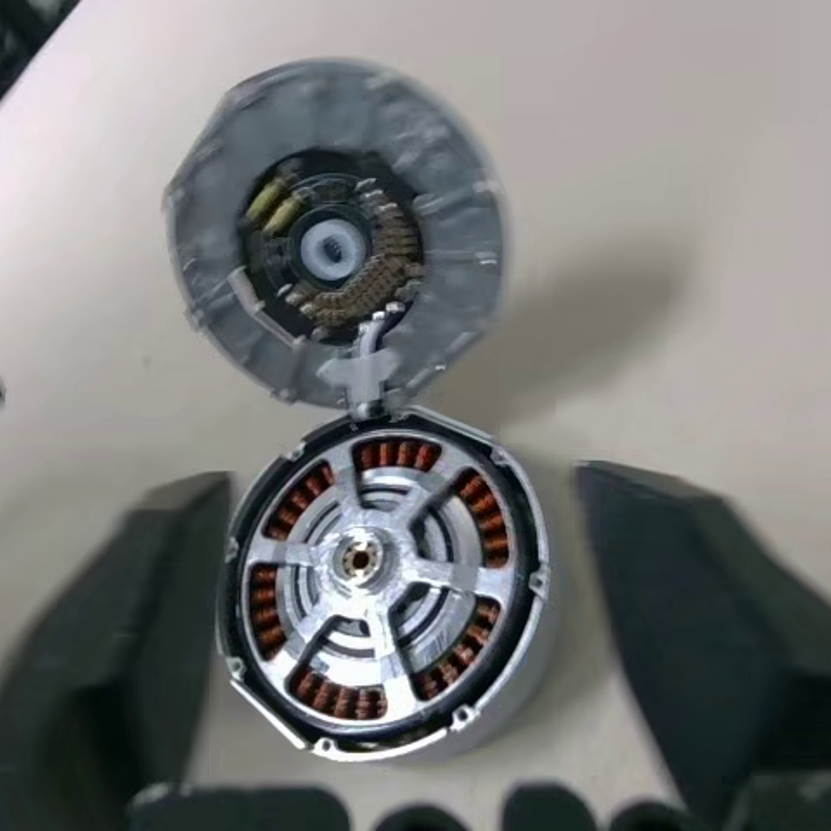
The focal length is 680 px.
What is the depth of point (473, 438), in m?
0.181
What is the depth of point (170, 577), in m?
0.075
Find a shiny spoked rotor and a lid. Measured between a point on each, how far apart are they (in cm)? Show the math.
Shiny spoked rotor: pixel (390, 579), depth ~ 17.4 cm
Lid: pixel (331, 199), depth ~ 17.3 cm
Gap across the image ~ 9.8 cm
Depth gap = 17.4 - 17.3 = 0.1 cm
Total distance = sqrt(gap across the image**2 + depth gap**2) = sqrt(9.8**2 + 0.1**2) = 9.8 cm
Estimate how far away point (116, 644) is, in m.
0.066
